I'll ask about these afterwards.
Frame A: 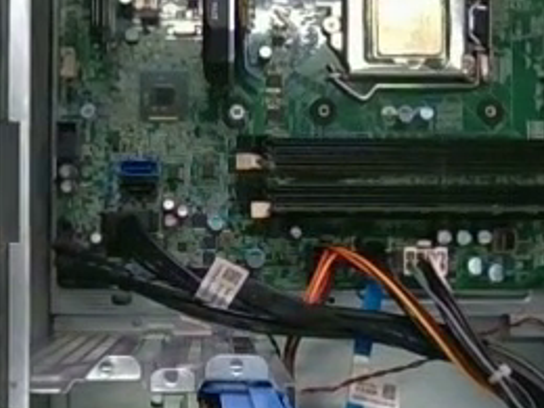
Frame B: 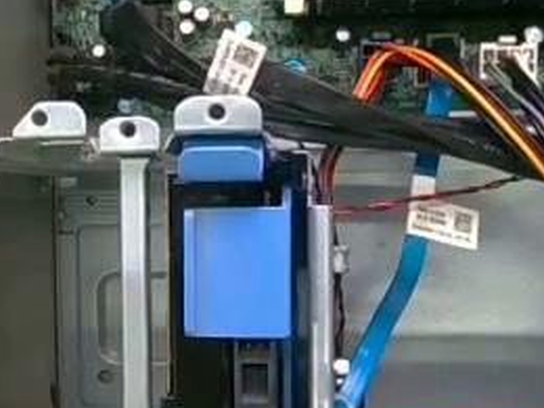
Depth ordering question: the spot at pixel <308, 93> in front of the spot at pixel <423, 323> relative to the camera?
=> Yes
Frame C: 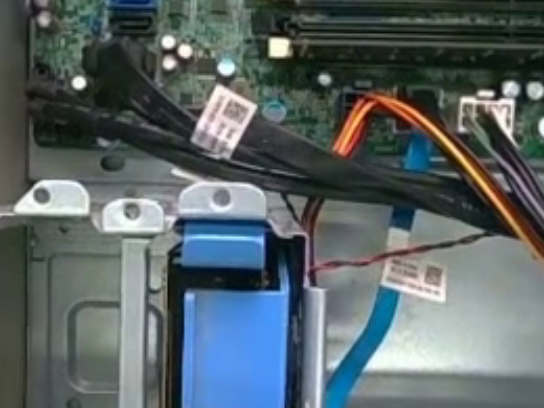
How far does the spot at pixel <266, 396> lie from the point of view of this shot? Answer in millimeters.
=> 169
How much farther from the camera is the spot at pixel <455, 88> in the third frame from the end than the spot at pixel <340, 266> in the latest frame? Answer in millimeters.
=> 58
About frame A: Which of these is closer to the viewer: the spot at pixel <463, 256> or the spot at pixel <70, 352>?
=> spot at pixel <70, 352>
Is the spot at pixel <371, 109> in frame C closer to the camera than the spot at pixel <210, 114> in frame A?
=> Yes
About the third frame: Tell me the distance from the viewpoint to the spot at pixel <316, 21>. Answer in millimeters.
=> 298
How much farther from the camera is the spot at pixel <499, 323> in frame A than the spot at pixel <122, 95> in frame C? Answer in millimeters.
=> 129
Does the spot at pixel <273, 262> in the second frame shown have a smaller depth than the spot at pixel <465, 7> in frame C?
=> Yes
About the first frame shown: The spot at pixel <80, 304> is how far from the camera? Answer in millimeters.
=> 376
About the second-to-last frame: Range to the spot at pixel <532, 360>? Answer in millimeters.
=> 323
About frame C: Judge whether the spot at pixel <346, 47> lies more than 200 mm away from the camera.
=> Yes
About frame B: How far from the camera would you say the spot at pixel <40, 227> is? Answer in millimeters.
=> 303
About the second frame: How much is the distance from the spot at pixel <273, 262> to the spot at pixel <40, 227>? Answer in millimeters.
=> 160
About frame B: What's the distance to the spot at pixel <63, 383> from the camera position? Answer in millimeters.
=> 322
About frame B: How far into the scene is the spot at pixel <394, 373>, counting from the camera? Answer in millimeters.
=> 325
